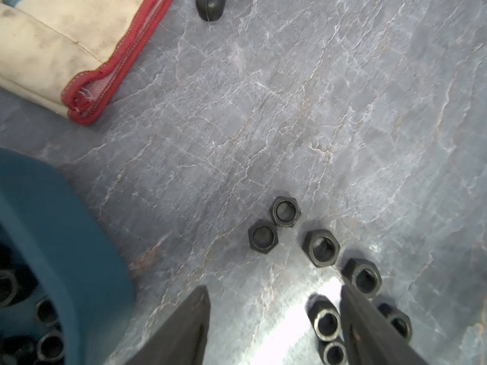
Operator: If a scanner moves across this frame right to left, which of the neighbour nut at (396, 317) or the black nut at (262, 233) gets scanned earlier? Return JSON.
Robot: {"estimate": "the neighbour nut"}
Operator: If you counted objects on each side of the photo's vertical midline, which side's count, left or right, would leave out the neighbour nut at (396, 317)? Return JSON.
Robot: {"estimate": "left"}
